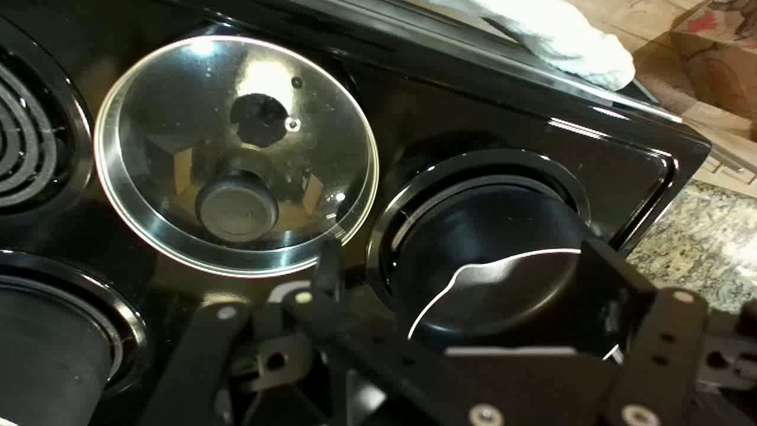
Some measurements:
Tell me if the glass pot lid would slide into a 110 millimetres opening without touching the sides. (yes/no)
No
